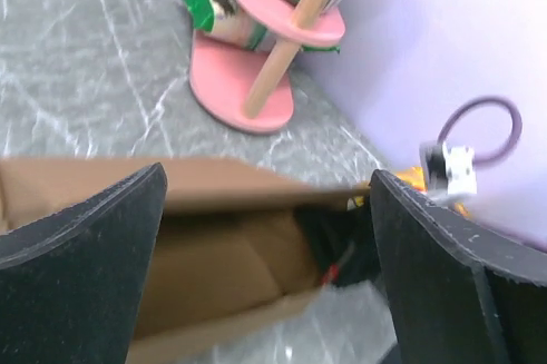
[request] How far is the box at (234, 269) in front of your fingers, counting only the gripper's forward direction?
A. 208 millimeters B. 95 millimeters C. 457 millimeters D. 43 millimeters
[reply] B.
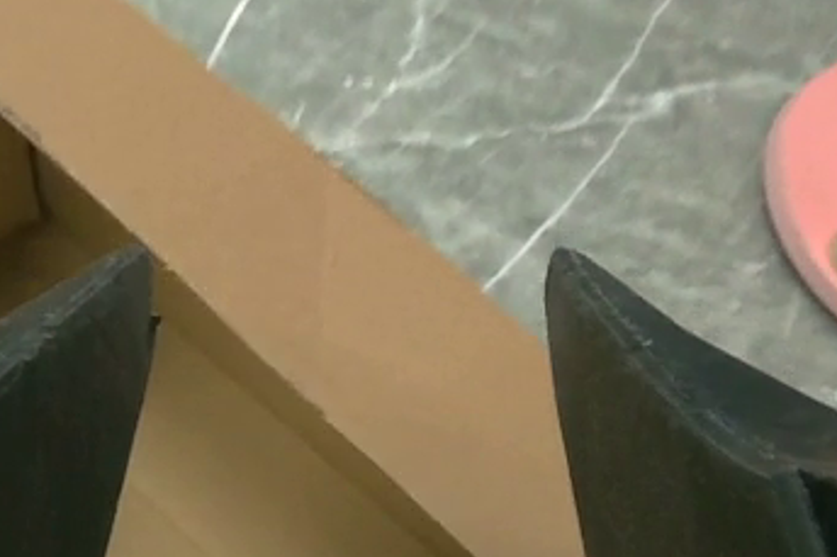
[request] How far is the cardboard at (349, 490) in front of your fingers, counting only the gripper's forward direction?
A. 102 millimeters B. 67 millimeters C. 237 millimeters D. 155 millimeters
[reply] B.
